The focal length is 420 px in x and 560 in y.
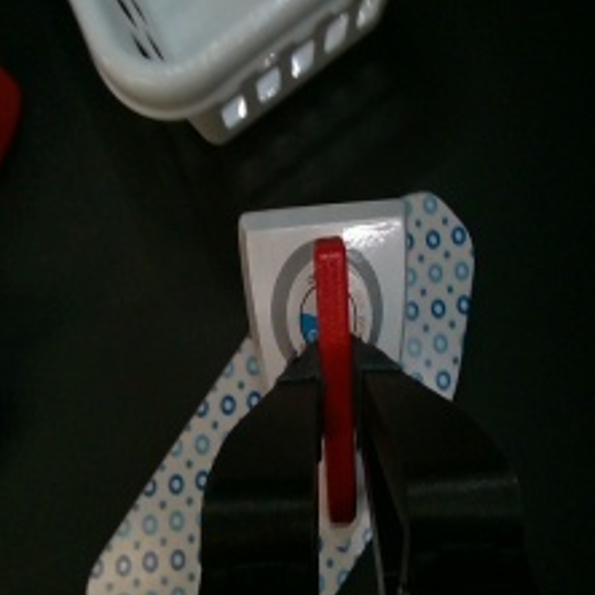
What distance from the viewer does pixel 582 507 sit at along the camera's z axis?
0.240m

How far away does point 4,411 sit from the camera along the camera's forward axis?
0.856 ft

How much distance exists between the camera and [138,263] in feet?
0.879

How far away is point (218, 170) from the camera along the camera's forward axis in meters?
0.273

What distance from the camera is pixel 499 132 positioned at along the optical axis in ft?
0.885

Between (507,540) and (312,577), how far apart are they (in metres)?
0.034

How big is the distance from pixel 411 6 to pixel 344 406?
0.805 feet

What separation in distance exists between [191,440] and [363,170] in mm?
163

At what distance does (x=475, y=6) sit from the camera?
0.283 meters

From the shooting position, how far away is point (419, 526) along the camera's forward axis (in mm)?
70

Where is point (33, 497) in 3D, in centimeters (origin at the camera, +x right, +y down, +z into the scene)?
(-15.7, 8.9, 25.3)

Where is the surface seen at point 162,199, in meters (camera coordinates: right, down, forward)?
(-0.086, -0.047, 0.272)

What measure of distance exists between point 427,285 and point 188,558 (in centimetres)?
18.2

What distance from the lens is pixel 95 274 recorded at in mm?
268

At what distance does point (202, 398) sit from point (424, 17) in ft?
0.779

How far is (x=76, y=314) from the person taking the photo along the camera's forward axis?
266 millimetres

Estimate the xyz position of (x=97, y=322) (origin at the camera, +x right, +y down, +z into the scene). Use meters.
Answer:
(-0.123, 0.012, 0.265)

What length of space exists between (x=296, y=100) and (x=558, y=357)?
206mm

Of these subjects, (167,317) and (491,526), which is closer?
(491,526)

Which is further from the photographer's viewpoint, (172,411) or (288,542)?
(172,411)

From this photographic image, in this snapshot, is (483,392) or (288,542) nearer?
(288,542)
